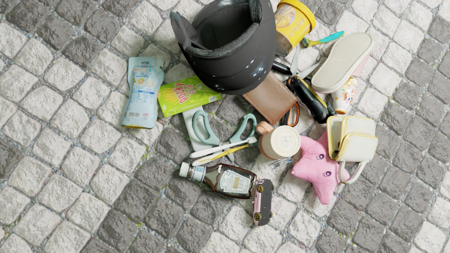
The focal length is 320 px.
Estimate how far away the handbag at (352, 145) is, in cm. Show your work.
Edge pixels: (351, 115), (351, 183)
Actual span parallel to the image plane ≈ 17.9 cm
Apparent span = 183 − 115 = 68 px
Depth = focal length × actual span ÷ apparent span = 320 × 17.9 ÷ 68 = 84.2 cm
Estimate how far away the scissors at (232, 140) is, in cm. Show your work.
Edge pixels: (191, 125), (256, 125)
Actual span parallel to the image plane ≈ 16.7 cm
Apparent span = 256 − 191 = 65 px
Depth = focal length × actual span ÷ apparent span = 320 × 16.7 ÷ 65 = 82.2 cm
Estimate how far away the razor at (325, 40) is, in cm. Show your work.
Edge pixels: (301, 41), (344, 33)
Actual span parallel to the image plane ≈ 12.7 cm
Apparent span = √((344 − 301)² + (41 − 33)²) = 44 px
Depth = focal length × actual span ÷ apparent span = 320 × 12.7 ÷ 44 = 92.4 cm
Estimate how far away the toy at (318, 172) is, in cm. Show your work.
Edge pixels: (309, 137), (321, 204)
Actual span parallel to the image plane ≈ 17.9 cm
Apparent span = √((321 − 309)² + (204 − 137)²) = 68 px
Depth = focal length × actual span ÷ apparent span = 320 × 17.9 ÷ 68 = 84.2 cm
